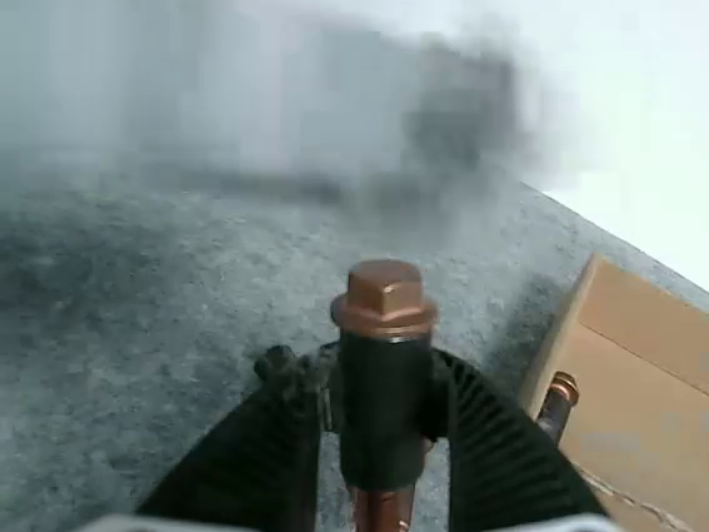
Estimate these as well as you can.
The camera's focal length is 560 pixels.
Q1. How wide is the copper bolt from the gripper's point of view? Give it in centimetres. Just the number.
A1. 1.7

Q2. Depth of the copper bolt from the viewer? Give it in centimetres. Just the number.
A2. 9.7

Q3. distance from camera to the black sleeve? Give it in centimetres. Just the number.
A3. 10.5

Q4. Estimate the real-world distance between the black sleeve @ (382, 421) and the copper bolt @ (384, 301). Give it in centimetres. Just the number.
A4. 2.5

